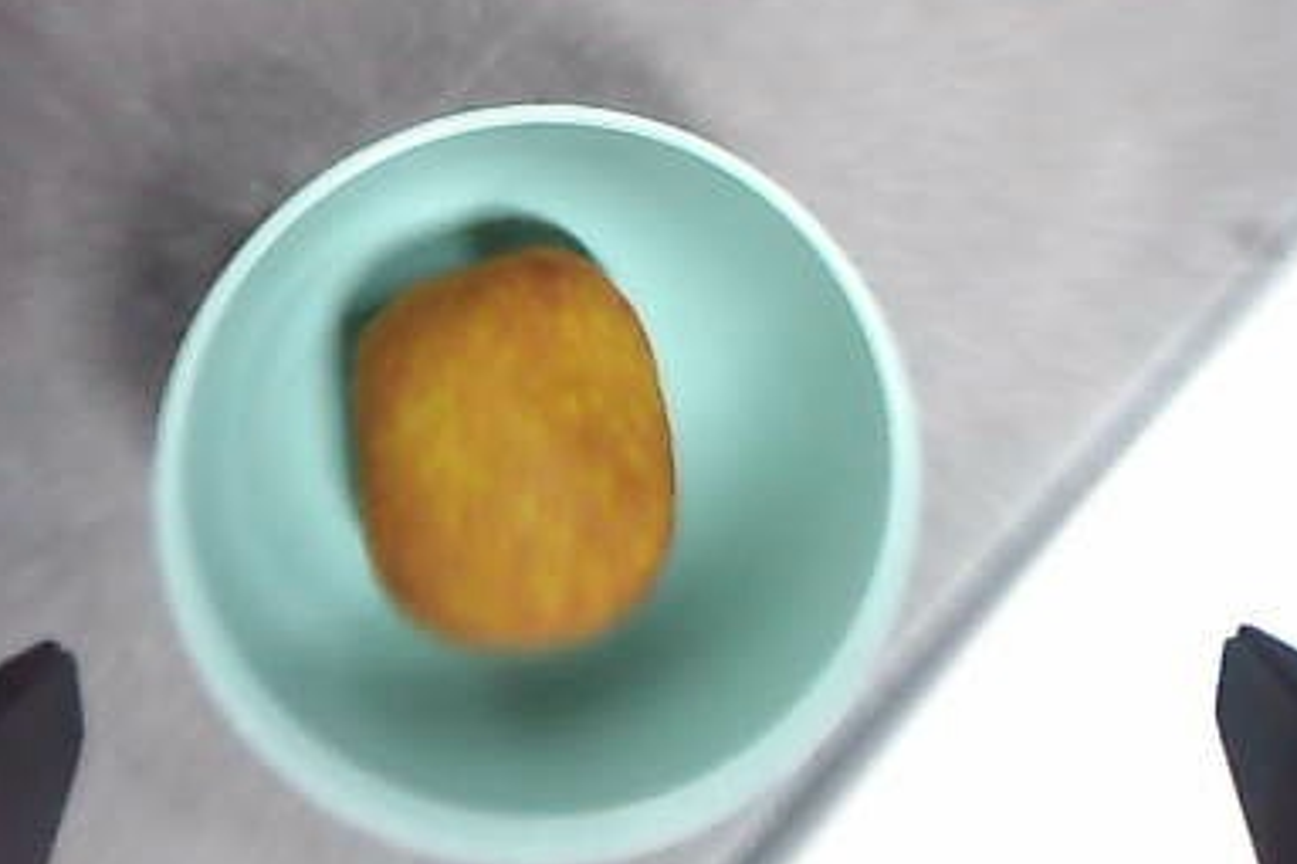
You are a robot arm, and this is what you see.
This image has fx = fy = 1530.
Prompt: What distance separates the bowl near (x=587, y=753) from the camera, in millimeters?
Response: 264 millimeters

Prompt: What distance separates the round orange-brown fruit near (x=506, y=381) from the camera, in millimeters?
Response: 259 millimeters

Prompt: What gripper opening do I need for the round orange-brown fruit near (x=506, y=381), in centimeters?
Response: 5.3 centimeters

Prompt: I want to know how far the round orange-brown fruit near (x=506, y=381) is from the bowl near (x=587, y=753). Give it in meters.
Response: 0.066 meters

